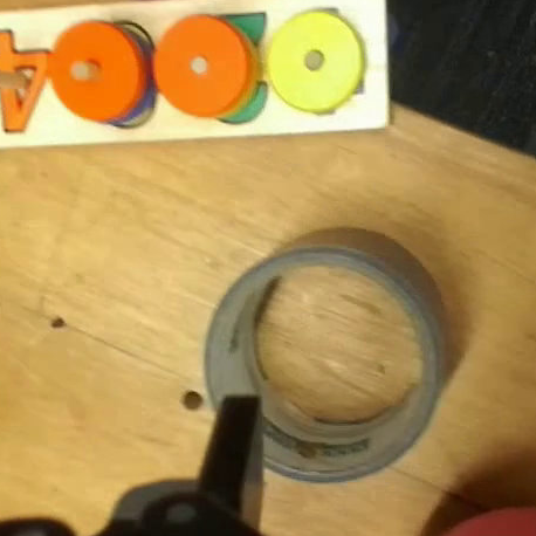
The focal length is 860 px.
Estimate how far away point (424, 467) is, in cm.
37.0
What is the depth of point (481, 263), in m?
0.347
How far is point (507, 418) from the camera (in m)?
0.359
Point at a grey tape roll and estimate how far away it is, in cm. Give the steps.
Location: (321, 452)
Edges: (255, 266), (414, 442)
Span in the image = sqrt((414 - 255)**2 + (442 - 266)**2) = 237 px
Real span ~ 8.7 cm
Depth = focal length * real span / span in the image = 860 * 8.7 / 237 = 31.6 cm
